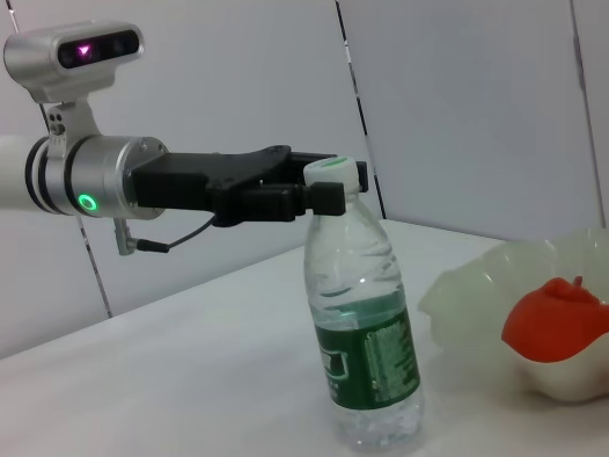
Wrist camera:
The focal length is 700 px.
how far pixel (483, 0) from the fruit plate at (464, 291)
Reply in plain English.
314 mm or so.

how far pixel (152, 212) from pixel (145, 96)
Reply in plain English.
425 mm or so.

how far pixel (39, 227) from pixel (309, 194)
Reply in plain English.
514 mm or so.

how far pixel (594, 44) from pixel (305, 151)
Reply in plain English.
436 mm or so.

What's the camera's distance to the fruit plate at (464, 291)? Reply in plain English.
Depth: 545 mm.

